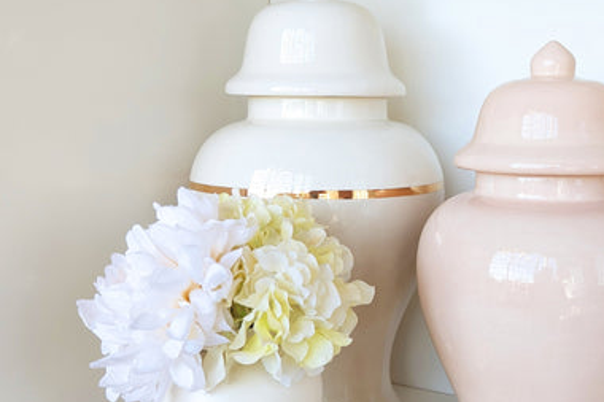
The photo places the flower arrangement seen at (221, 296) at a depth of 34 inches.
